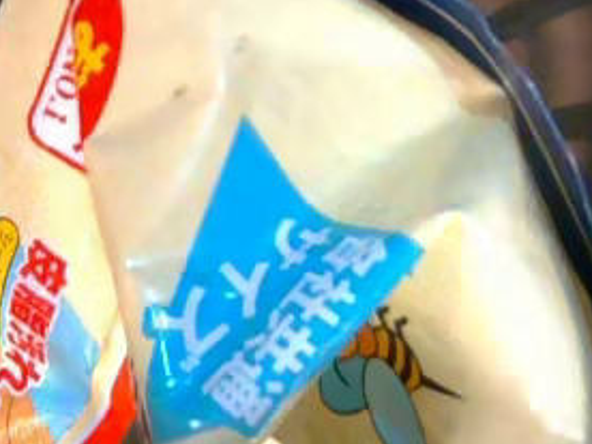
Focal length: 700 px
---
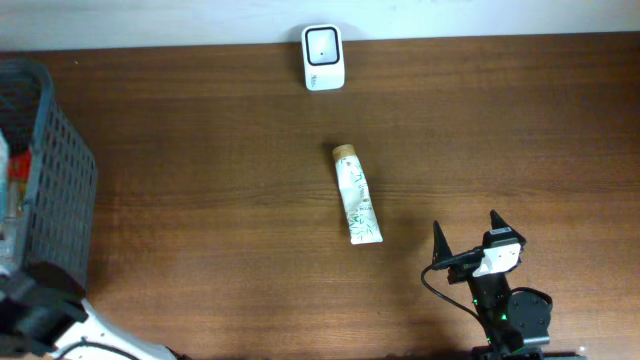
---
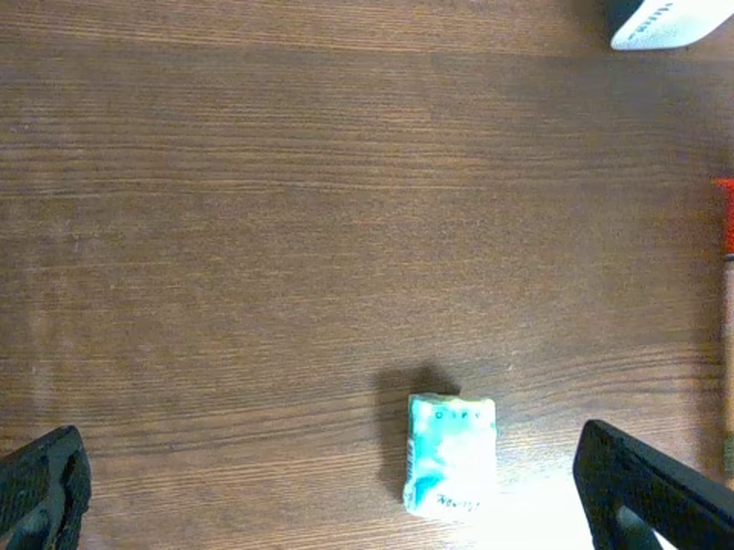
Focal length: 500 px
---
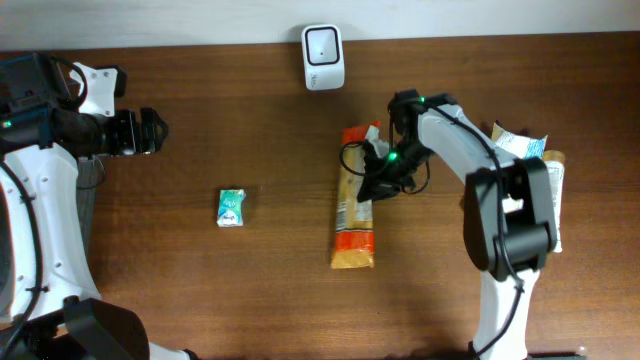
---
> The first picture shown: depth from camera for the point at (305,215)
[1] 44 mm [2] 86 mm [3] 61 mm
2
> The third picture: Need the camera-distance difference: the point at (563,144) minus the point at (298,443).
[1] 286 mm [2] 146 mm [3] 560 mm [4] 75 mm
4
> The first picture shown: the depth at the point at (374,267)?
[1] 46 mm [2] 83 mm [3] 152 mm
2
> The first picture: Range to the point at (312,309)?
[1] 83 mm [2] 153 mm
1
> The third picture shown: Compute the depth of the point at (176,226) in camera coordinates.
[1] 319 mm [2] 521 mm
1
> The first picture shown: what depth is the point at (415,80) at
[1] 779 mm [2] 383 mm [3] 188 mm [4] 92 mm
4
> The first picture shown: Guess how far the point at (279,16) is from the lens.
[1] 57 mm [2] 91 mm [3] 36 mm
2
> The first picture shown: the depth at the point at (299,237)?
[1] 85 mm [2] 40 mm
1
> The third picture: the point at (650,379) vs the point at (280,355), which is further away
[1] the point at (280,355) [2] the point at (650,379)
2
